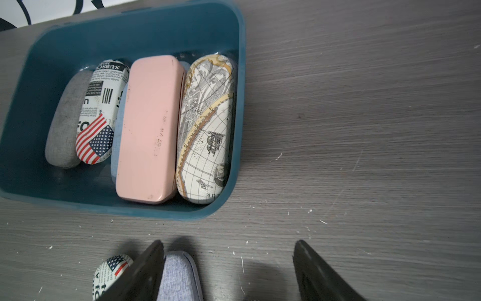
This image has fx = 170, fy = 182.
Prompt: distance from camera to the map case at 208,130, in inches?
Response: Looks like 6.9 in.

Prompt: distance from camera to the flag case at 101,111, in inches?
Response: Looks like 10.0 in.

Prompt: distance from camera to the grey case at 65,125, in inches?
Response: Looks like 10.3 in.

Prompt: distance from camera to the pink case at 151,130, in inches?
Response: Looks like 7.7 in.

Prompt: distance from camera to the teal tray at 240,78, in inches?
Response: Looks like 7.1 in.

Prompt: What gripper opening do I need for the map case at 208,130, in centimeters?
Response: It's about 5.9 cm across.

